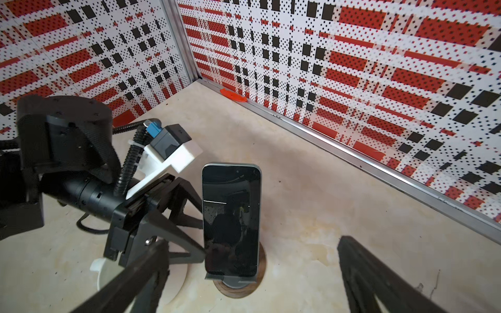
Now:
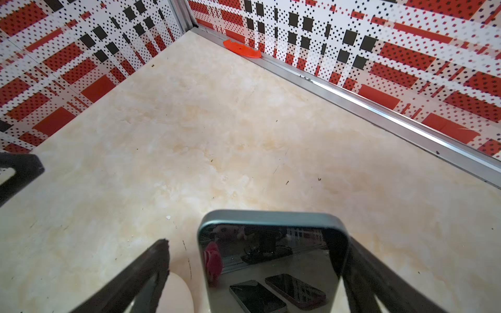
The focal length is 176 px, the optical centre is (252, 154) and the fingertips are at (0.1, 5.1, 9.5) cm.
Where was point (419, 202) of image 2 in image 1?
[343, 195]
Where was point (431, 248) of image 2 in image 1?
[348, 223]
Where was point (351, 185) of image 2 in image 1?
[300, 185]
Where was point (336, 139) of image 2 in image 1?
[293, 156]
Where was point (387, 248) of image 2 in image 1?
[320, 224]
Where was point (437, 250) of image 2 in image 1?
[351, 224]
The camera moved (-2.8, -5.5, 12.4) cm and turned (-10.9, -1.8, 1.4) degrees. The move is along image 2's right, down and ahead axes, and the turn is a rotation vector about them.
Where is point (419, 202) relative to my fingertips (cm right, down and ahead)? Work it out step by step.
Same point in image 1: (343, 195)
Lens distortion: small
Corrected for the turn = (343, 195) rotated by (10.9, 1.8, -1.4) degrees = (348, 159)
Disparity in x = 348 - 419 = -71 px
Pixels from centre = 348 - 252 = 96 px
Depth = (focal length × move right - pixels from centre × move ahead) / disparity = (176 × (-2.8) - 96 × 12.4) / (-71) = (-492.8 - 1190.4) / (-71) = -1683.2 / (-71) = 23.7 cm
Right of the camera ≈ 22.7 cm
Down from the camera ≈ 6.1 cm
From the fingertips = (right, down, depth) - fingertips = (22.7, 6.1, 23.7) - (0.1, 5.1, 9.5) = (22.6, 1.0, 14.2) cm
Would the fingertips close on that exact spot? no
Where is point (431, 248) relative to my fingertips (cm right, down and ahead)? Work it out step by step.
Same point in image 1: (348, 223)
Lens distortion: small
Corrected for the turn = (348, 223) rotated by (10.9, 1.8, -1.4) degrees = (351, 185)
Disparity in x = 351 - 431 = -80 px
Pixels from centre = 351 - 252 = 99 px
Depth = (focal length × move right - pixels from centre × move ahead) / disparity = (176 × (-2.8) - 99 × 12.4) / (-80) = (-492.8 - 1227.6) / (-80) = -1720.4 / (-80) = 21.5 cm
Right of the camera ≈ 22.1 cm
Down from the camera ≈ 10.8 cm
From the fingertips = (right, down, depth) - fingertips = (22.1, 10.8, 21.5) - (0.1, 5.1, 9.5) = (22.0, 5.7, 12.0) cm
Would the fingertips close on that exact spot? no
